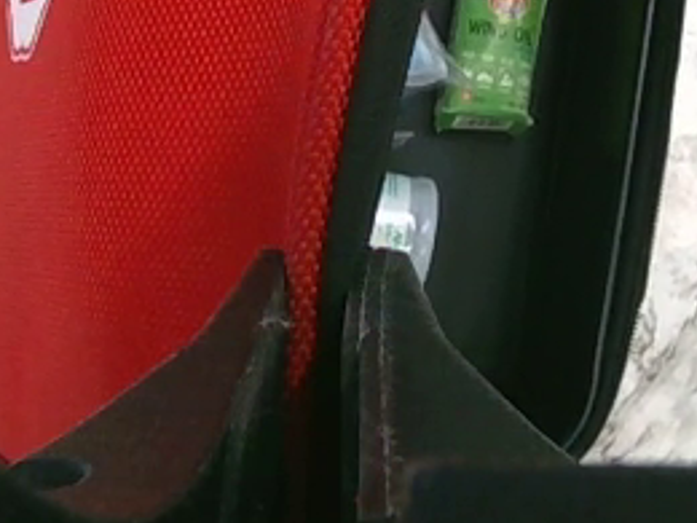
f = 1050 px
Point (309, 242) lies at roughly 12.5 cm from the camera.
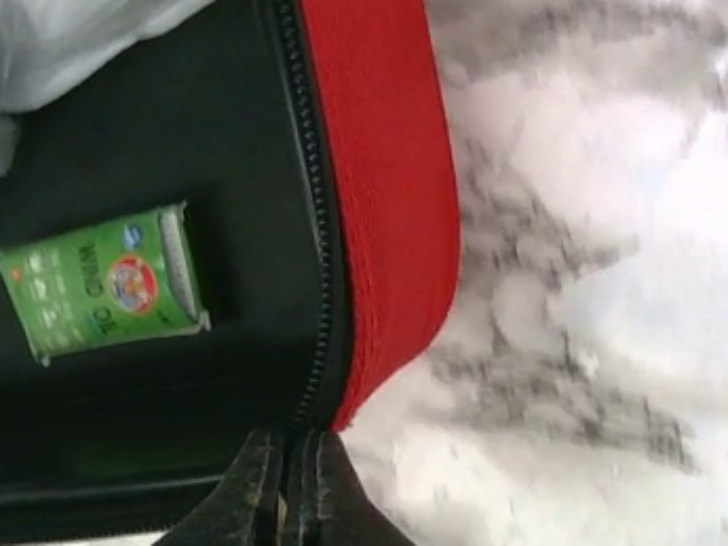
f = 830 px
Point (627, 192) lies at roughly 19.9 cm from the camera.
